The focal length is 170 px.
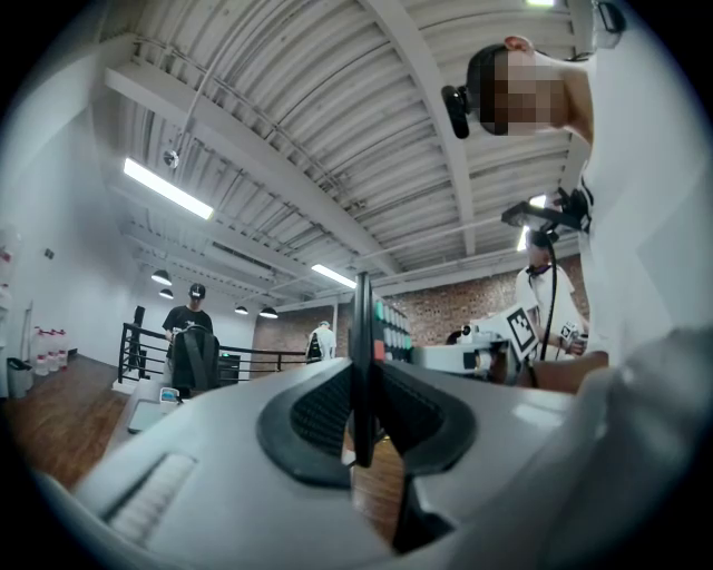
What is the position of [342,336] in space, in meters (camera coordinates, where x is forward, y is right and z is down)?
(4.330, -0.394, 1.605)

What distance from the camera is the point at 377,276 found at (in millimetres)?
4277

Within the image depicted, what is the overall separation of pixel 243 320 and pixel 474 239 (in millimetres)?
7151

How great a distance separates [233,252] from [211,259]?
54.48 inches

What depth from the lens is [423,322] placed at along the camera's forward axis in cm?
331.8

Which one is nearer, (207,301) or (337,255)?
(337,255)

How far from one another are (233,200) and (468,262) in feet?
13.558

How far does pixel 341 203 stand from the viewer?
221.3 centimetres

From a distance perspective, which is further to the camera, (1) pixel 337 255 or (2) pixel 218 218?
(1) pixel 337 255

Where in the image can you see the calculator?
[363,333]

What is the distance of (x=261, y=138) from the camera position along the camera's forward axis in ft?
4.138

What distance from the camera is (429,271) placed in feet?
11.157

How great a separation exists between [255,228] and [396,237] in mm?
2502

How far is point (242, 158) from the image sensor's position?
1.160m

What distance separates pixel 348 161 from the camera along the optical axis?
164.3cm

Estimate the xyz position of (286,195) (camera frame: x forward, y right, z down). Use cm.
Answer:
(163.6, -76.1, -88.4)

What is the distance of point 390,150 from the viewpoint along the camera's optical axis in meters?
1.502
